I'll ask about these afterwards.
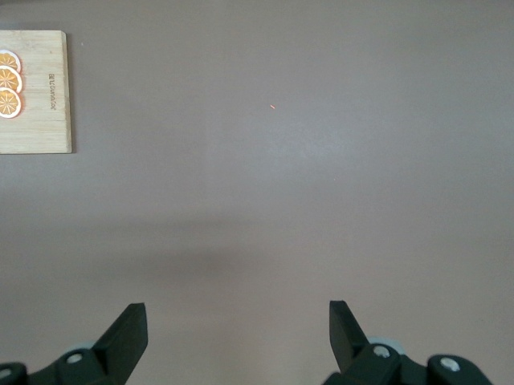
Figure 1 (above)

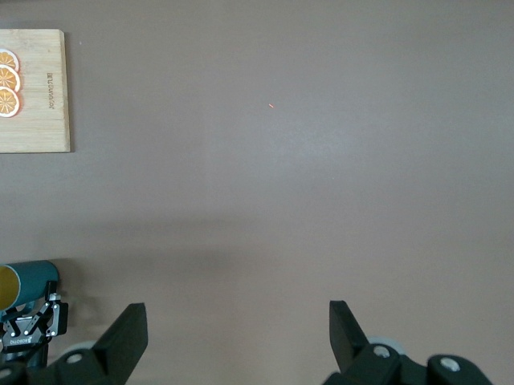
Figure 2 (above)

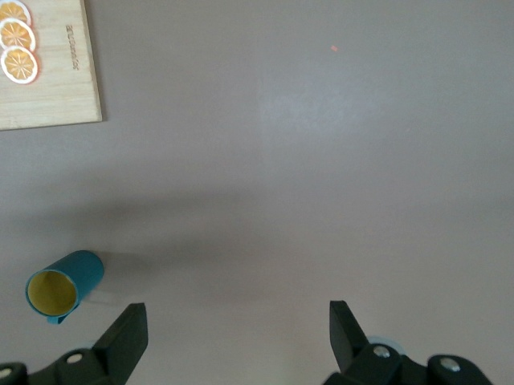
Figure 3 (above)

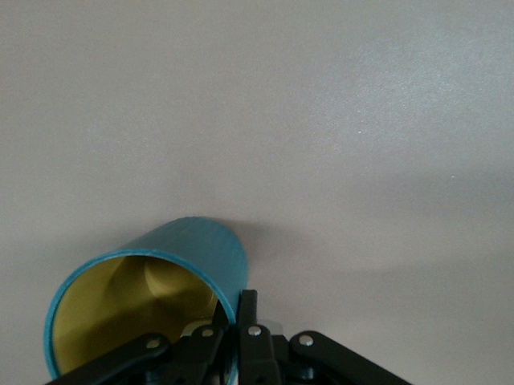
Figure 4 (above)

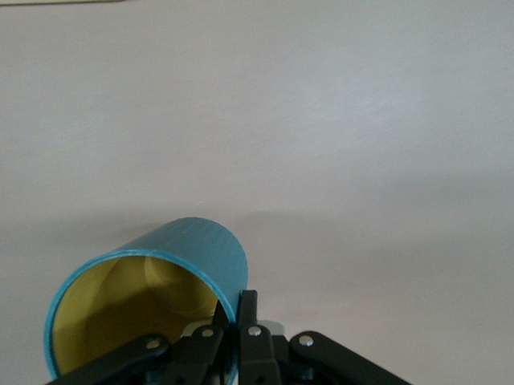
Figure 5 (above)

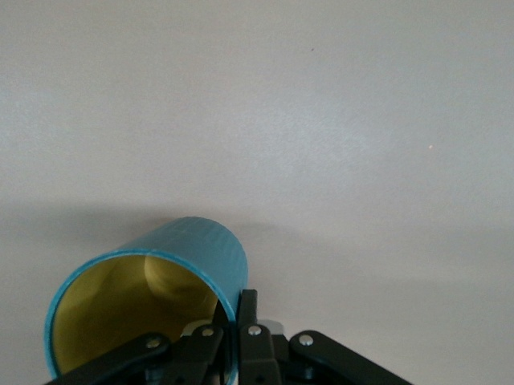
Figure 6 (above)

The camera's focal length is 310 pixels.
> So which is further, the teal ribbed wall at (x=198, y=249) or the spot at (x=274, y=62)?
the spot at (x=274, y=62)
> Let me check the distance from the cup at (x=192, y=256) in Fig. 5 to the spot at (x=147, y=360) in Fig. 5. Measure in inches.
1.7in
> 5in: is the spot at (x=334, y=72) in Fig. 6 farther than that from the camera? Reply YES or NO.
YES
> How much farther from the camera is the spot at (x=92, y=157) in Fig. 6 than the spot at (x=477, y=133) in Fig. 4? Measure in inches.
2.5in
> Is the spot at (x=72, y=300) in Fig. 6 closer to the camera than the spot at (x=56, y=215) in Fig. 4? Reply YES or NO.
YES
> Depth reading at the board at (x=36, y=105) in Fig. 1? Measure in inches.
23.9in
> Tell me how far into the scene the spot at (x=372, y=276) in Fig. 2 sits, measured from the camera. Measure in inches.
25.8in
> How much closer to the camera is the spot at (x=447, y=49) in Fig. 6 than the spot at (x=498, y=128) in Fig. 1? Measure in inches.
14.1in
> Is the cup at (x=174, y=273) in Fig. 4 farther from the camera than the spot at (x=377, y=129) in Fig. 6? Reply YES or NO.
NO
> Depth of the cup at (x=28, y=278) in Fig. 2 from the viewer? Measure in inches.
22.6in
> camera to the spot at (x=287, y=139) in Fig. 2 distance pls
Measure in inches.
24.9in
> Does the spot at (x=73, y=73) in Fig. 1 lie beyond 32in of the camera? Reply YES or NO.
NO
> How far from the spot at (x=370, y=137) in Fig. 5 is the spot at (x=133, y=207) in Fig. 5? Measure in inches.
9.1in
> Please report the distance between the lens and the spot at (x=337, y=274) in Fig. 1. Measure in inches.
25.7in
